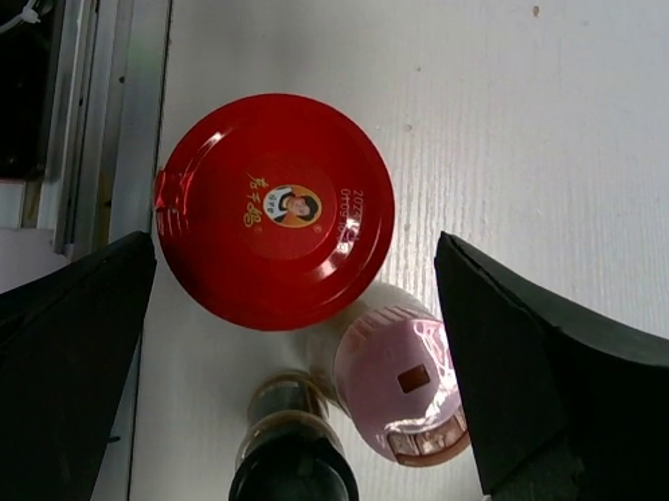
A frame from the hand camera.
the shaker at <403, 387> fingertip range - 6.0 cm
the spice jar at <290, 465> z distance from camera - 16.2 cm
